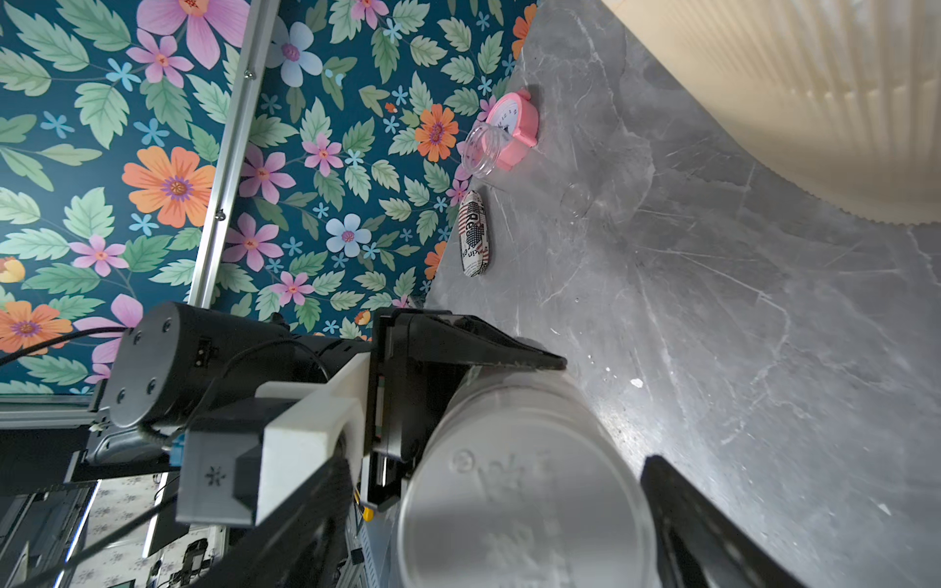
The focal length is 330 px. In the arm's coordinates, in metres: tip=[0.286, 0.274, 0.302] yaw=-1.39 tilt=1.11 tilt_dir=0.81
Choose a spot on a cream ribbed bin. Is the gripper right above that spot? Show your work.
Cream ribbed bin: at (815, 78)
Going straight down, the gripper lands at: (487, 474)
Gap right in the image ~ 0.090 m
Gap up in the image ~ 0.114 m
Image right, in the arm's axes = (cos(yaw), sin(yaw)) = (cos(-1.39), sin(-1.39)) = (0.180, -0.984)
Image up, in the arm's axes = (-sin(yaw), cos(yaw)) = (0.984, 0.180)
Move = gap right * image right + gap up * image up = 0.090 * (0.180, -0.984) + 0.114 * (0.984, 0.180) = (0.128, -0.068) m
Goal = tip + move = (0.286, 0.274) + (0.128, -0.068) = (0.414, 0.206) m
Distance to move = sqrt(0.128**2 + (-0.068)**2) = 0.145 m
Lined up (within 0.02 m)? 0.145 >= 0.02, so no
